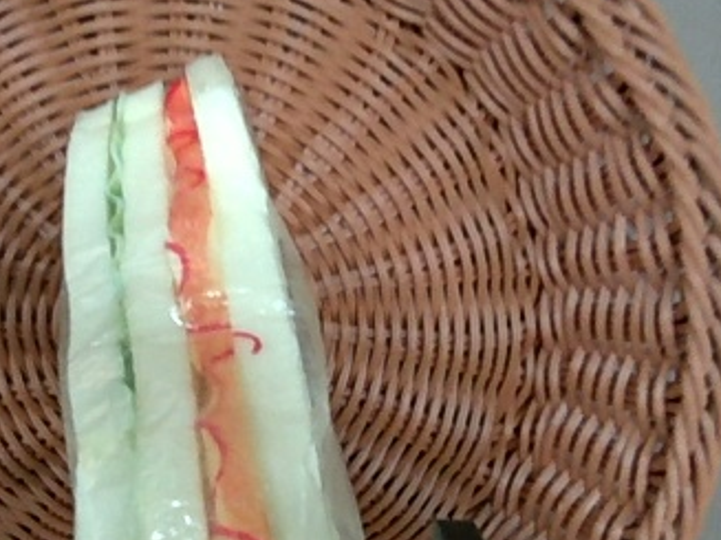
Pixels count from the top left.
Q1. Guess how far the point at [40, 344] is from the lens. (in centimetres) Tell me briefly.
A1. It's 24.7cm away.

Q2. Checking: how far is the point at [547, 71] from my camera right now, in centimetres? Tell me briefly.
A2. Depth: 23.2cm.

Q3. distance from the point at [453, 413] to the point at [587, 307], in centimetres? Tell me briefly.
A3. Close to 5.1cm.

